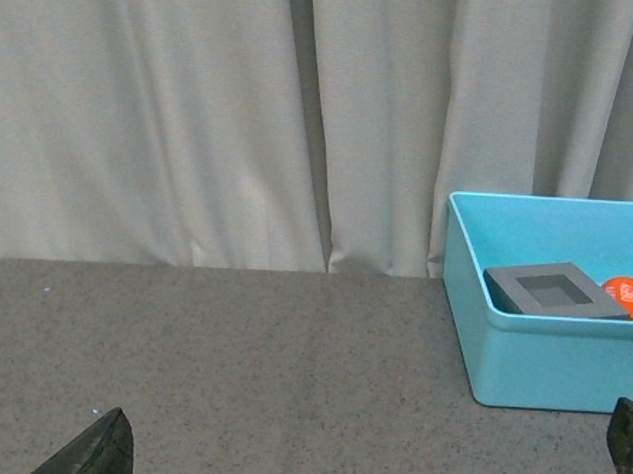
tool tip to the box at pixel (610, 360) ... 41.3 centimetres.
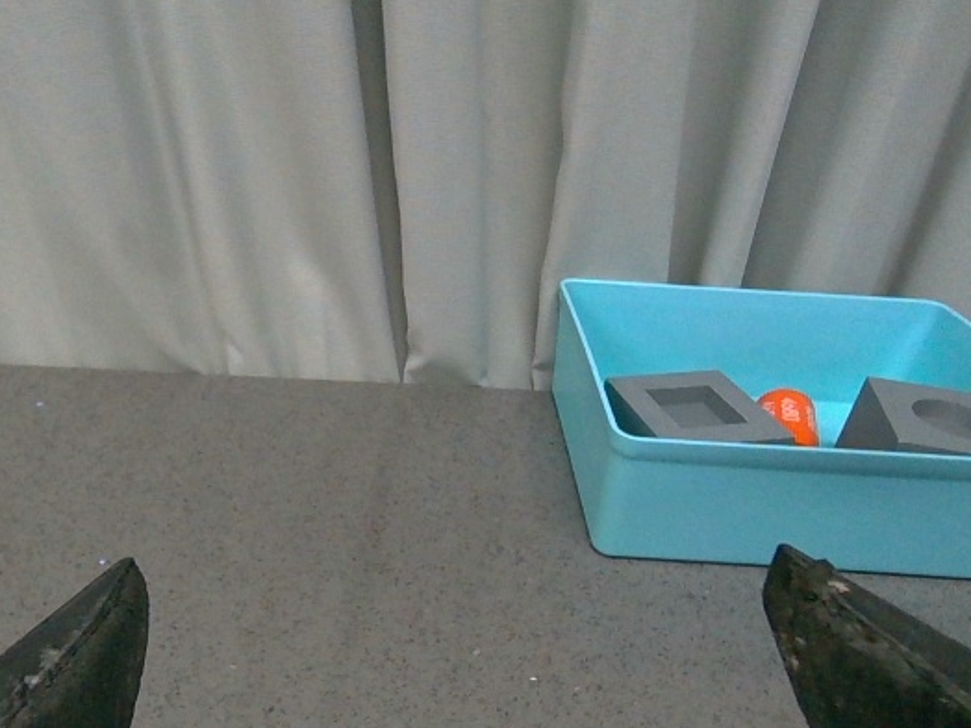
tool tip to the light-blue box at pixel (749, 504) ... 41.5 centimetres.
